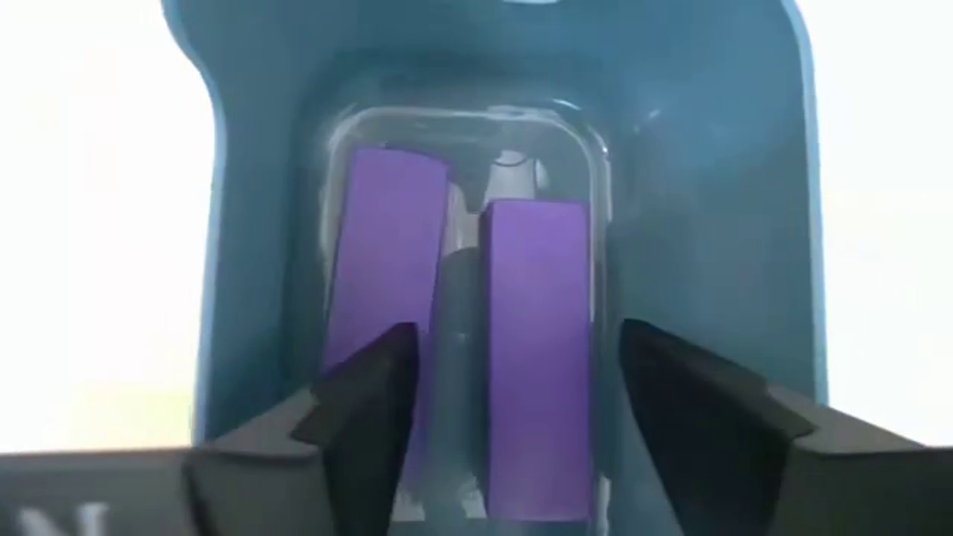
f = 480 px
[request] I'm trying to aim at the blue tray located at (253, 297) — tell me the sideways and up/down shift. (in mm) Format: JSON Use signs: + is right and down.
[reply] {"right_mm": -55, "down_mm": -16}
